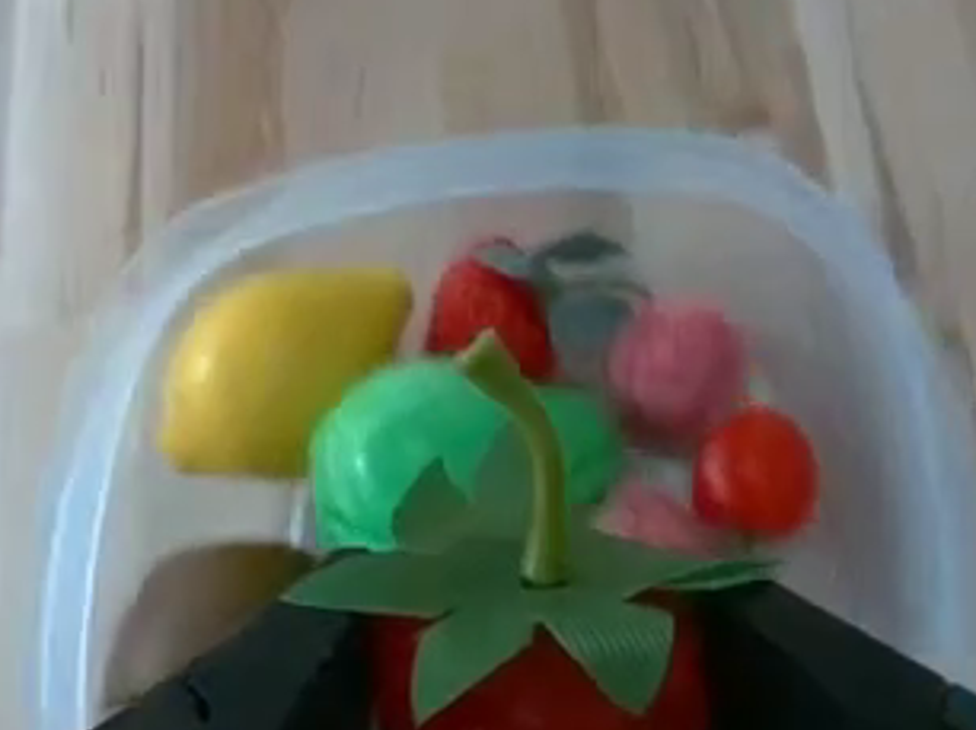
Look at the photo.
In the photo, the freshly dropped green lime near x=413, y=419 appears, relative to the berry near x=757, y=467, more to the left.
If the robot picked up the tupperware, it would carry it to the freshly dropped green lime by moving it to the left in the frame.
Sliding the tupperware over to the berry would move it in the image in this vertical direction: down.
